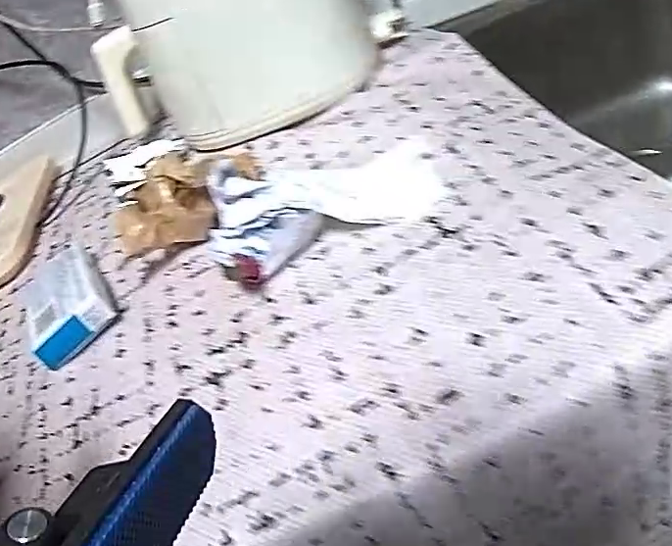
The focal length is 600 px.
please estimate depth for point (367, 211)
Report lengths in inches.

about 14.9 in

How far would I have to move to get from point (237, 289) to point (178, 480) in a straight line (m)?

about 0.286 m

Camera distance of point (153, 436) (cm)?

about 10.1 cm

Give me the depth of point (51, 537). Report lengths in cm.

about 7.6 cm

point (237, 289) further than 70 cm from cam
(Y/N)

N

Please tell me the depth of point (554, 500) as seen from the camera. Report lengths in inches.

about 11.1 in

